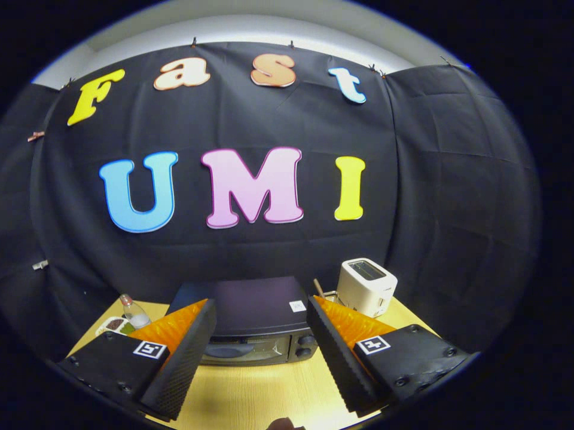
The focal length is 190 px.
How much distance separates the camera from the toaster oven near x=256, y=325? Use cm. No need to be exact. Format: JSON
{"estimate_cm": 31}

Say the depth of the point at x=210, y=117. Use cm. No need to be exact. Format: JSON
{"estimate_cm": 58}

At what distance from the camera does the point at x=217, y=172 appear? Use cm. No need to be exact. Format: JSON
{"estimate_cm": 62}

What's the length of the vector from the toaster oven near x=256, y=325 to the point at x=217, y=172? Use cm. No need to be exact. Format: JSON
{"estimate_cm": 55}

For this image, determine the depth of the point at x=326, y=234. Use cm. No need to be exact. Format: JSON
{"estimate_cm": 78}

